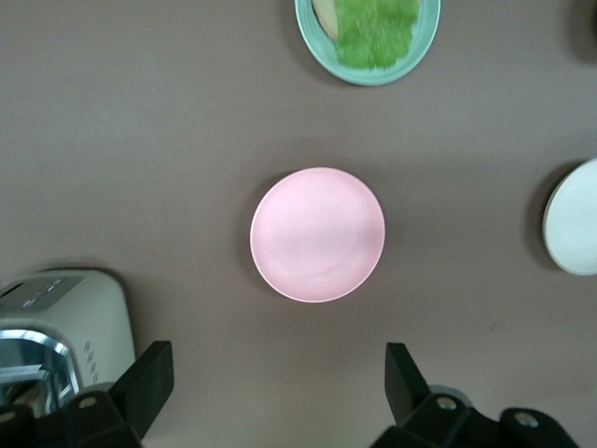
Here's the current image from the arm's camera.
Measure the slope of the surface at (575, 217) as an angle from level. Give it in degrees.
1°.
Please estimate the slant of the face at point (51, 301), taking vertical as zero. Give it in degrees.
1°.
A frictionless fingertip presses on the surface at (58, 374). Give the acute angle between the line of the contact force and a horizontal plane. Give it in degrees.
85°.
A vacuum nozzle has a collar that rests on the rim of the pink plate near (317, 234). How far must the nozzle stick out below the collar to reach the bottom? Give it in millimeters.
19 mm.
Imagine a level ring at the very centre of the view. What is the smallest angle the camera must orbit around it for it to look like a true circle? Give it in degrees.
15°.
